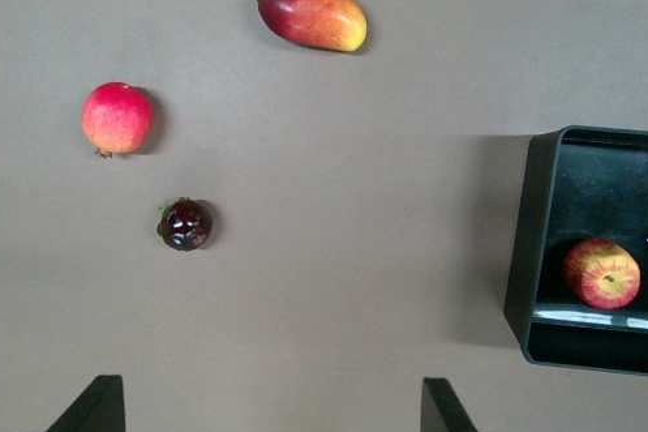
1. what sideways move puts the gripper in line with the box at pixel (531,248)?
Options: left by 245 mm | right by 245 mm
right by 245 mm
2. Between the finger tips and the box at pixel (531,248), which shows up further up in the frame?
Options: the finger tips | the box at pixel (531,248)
the box at pixel (531,248)
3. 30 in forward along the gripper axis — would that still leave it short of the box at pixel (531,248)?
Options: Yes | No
No
